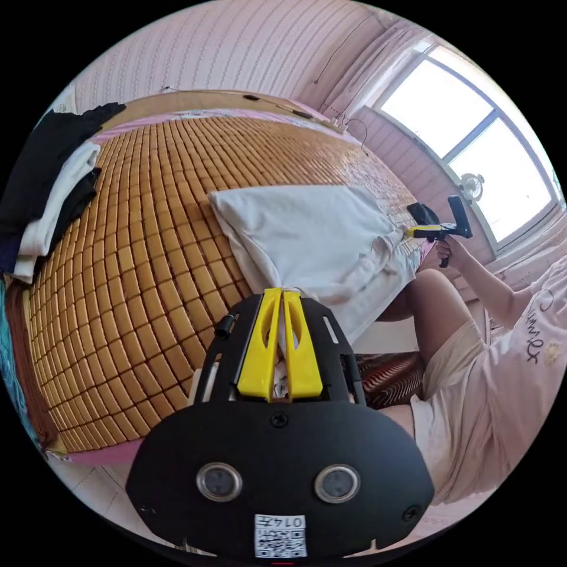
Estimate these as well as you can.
does the camera sit more than 190 mm from pixel (176, 162)
Return a boolean.
True
Which of these is closer to the viewer: pixel (231, 187) or pixel (185, 254)? Reply in plain English.
Pixel (185, 254) is nearer.
Let me know the depth of pixel (315, 151). Reply in plain English.
537 mm, roughly.
please estimate depth for pixel (254, 237)
Reply in plain English.
269 mm from the camera.
please estimate depth for pixel (414, 314)
Reply in plain English.
I'd estimate 474 mm.
I'd like the distance from the camera to pixel (323, 342). Reply in plain English.
Approximately 81 mm.
